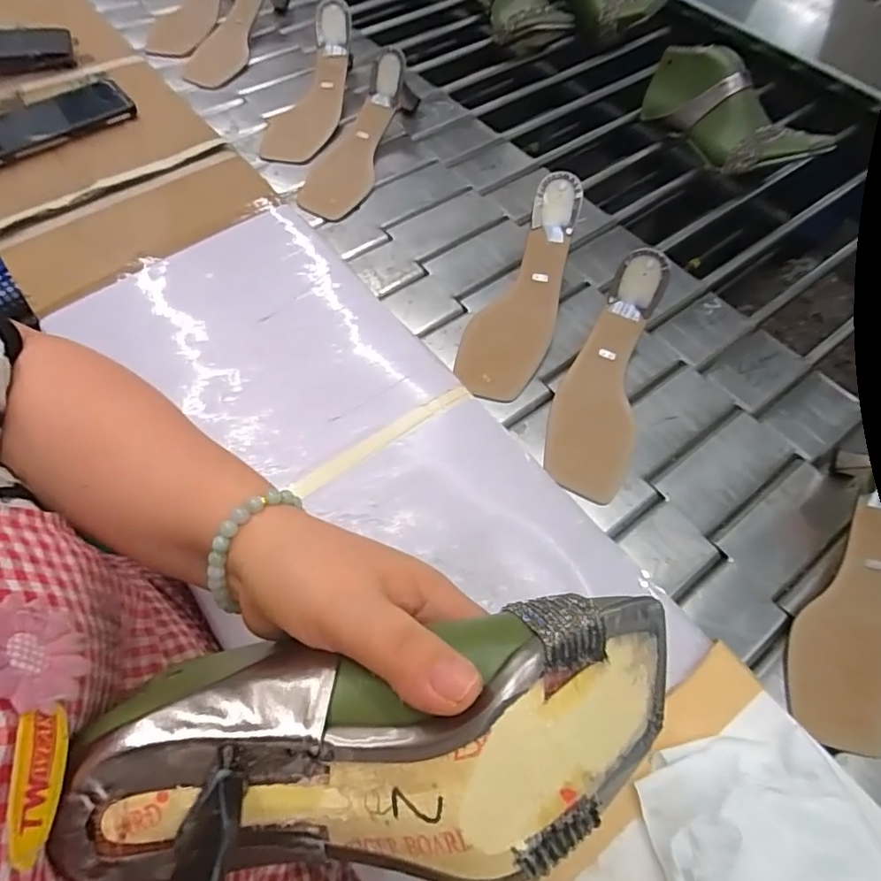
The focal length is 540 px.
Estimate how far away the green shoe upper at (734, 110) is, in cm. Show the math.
Edge pixels: (668, 47), (821, 153)
Actual size ≈ 22.7 cm
Apparent size = √((821 − 668)² + (153 − 47)²) = 186 px
Distance = focal length × actual size ÷ apparent size = 540 × 22.7 ÷ 186 = 65.9 cm
